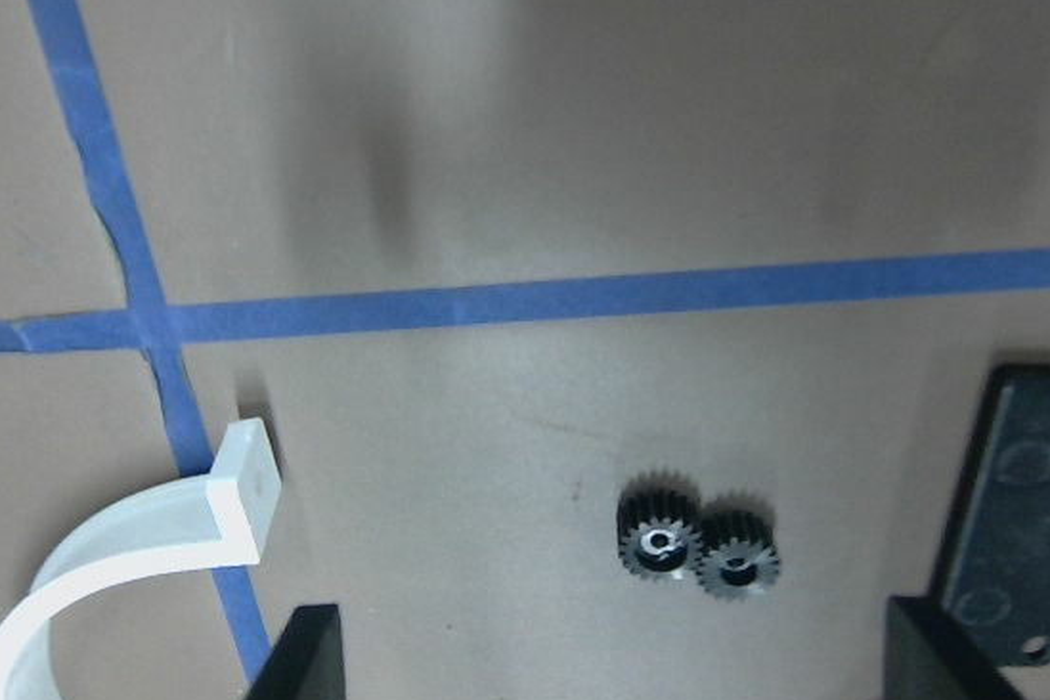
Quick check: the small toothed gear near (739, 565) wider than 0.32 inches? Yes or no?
yes
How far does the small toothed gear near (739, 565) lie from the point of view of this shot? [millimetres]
About 226 millimetres.
